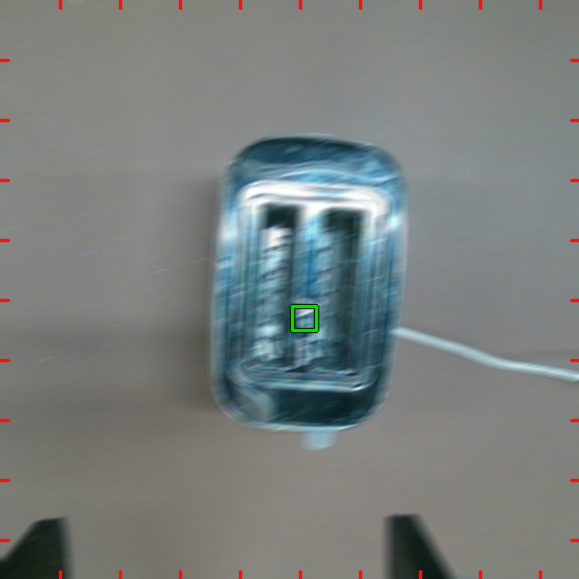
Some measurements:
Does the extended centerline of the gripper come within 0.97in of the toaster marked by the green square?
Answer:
No
